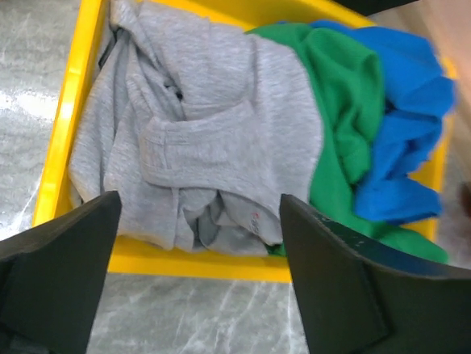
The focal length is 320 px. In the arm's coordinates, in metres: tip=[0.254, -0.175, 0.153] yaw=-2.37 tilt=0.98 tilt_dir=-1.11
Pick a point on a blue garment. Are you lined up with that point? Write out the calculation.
Blue garment: at (418, 89)
Spot straight below the gripper: (162, 191)
Gap right in the picture ~ 0.203 m
Gap up in the picture ~ 0.083 m
Picture right, in the arm's axes = (cos(yaw), sin(yaw)) = (cos(-2.37), sin(-2.37)) = (-0.717, -0.697)
Picture up, in the arm's axes = (-sin(yaw), cos(yaw)) = (0.697, -0.717)
Move = gap right * picture right + gap up * picture up = 0.203 * (-0.717, -0.697) + 0.083 * (0.697, -0.717) = (-0.088, -0.201) m
Goal = tip + move = (0.254, -0.175) + (-0.088, -0.201) = (0.166, -0.376) m
Distance to move = sqrt((-0.088)**2 + (-0.201)**2) = 0.219 m
Lined up (within 0.02 m)? 0.219 >= 0.02, so no
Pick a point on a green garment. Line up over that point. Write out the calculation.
Green garment: at (344, 69)
Spot straight below the gripper: (162, 191)
Gap right in the picture ~ 0.135 m
Gap up in the picture ~ 0.092 m
Picture right, in the arm's axes = (cos(yaw), sin(yaw)) = (cos(-2.37), sin(-2.37)) = (-0.717, -0.697)
Picture up, in the arm's axes = (-sin(yaw), cos(yaw)) = (0.697, -0.717)
Move = gap right * picture right + gap up * picture up = 0.135 * (-0.717, -0.697) + 0.092 * (0.697, -0.717) = (-0.033, -0.160) m
Goal = tip + move = (0.254, -0.175) + (-0.033, -0.160) = (0.221, -0.335) m
Distance to move = sqrt((-0.033)**2 + (-0.160)**2) = 0.163 m
Lined up before the move (within 0.02 m)? 0.163 >= 0.02, so no
